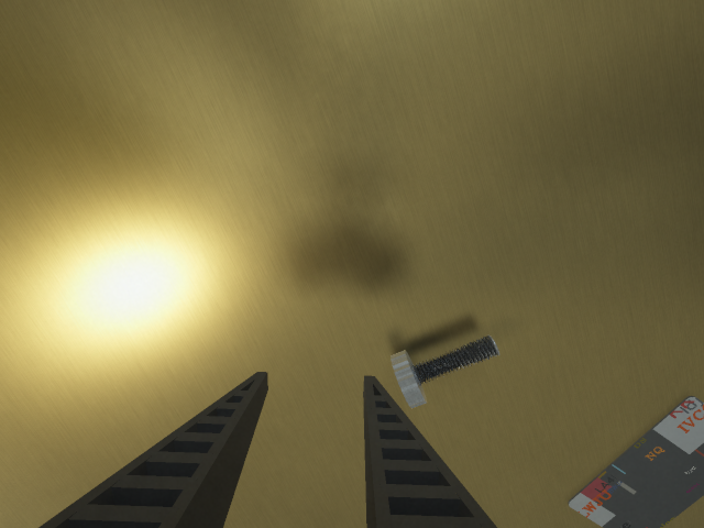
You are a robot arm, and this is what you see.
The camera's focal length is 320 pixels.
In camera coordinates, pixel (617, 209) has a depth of 13.5 cm.
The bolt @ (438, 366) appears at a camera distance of 13.8 cm.
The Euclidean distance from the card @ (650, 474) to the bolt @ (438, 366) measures 14.1 cm.
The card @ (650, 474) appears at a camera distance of 16.8 cm.
